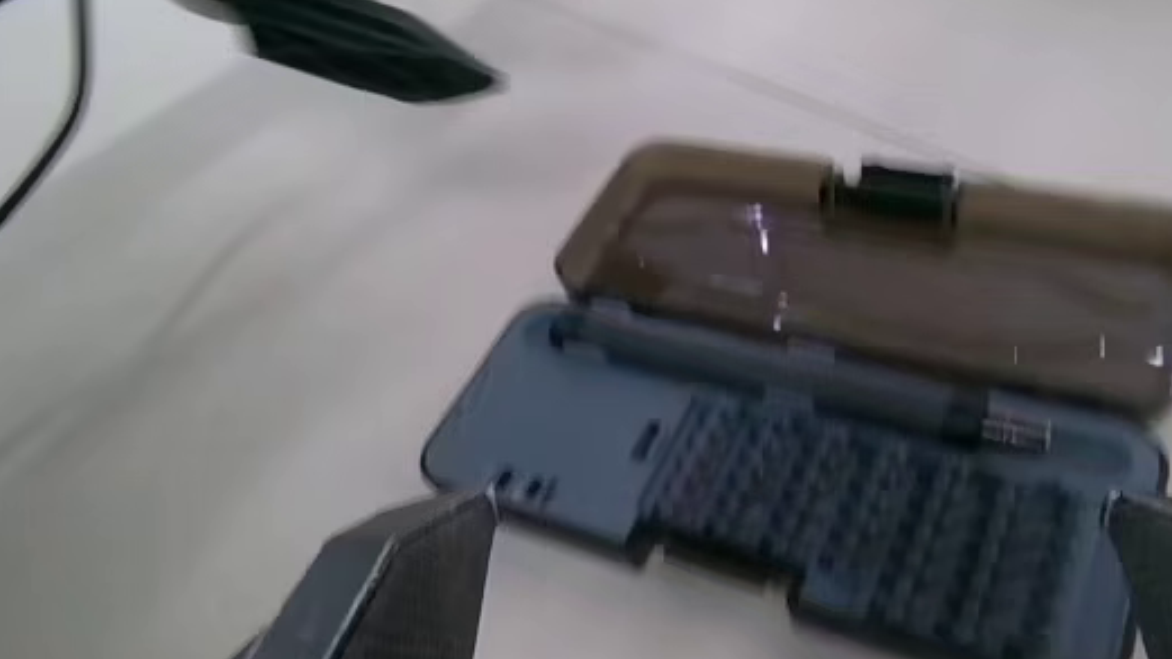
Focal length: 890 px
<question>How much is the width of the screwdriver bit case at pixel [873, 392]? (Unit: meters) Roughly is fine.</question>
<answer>0.20 m</answer>
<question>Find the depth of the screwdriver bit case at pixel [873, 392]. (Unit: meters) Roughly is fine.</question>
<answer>0.26 m</answer>
